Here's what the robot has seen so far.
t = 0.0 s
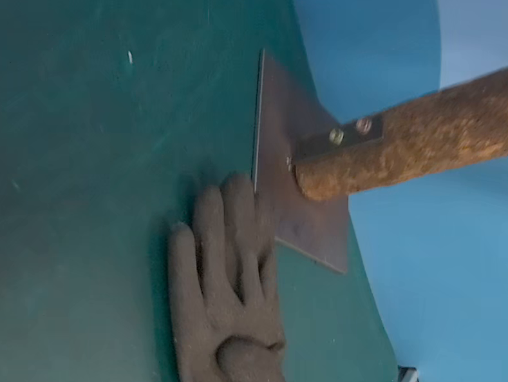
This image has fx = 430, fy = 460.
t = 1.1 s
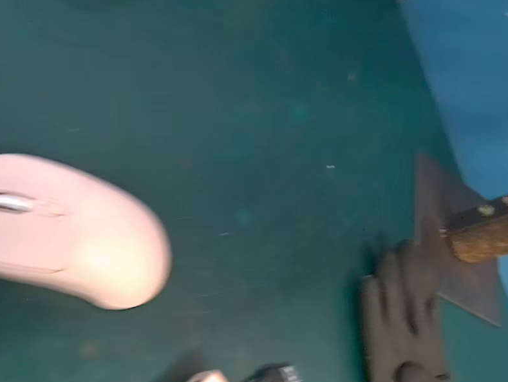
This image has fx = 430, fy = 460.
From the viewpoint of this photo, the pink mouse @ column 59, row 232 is 20.4 centimetres away.
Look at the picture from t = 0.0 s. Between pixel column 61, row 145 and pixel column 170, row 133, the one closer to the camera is pixel column 61, row 145.
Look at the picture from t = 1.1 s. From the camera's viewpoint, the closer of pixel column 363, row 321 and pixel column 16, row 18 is pixel column 16, row 18.
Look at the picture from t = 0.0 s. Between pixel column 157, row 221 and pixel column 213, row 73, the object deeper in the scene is pixel column 213, row 73.
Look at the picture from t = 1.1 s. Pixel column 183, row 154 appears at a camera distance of 29.7 centimetres.
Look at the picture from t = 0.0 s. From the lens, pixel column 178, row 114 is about 28.2 centimetres away.
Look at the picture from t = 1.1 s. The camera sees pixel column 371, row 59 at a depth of 47.7 centimetres.
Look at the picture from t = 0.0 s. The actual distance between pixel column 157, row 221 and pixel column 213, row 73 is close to 11.7 centimetres.
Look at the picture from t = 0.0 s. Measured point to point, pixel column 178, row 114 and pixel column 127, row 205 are 7.3 centimetres apart.
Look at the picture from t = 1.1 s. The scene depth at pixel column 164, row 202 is 27.6 centimetres.
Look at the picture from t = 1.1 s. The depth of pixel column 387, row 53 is 50.0 centimetres.
